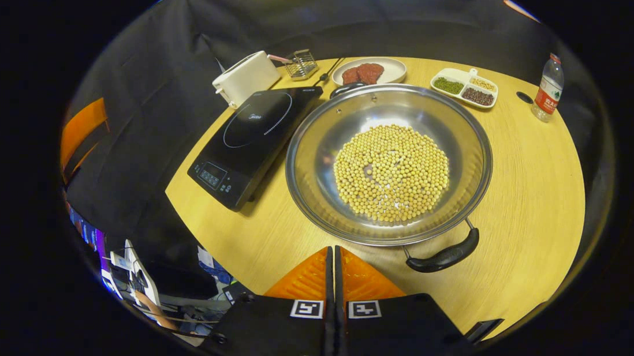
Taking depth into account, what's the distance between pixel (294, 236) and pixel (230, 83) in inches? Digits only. 21.1
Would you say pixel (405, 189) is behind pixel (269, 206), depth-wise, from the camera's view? No
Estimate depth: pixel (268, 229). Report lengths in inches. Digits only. 11.7
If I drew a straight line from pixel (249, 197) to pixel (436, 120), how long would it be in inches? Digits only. 13.6
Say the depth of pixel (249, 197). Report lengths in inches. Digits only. 12.0
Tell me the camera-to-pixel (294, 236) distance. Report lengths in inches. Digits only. 10.8
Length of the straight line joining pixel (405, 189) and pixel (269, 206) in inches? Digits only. 8.9
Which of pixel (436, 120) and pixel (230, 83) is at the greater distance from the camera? pixel (230, 83)
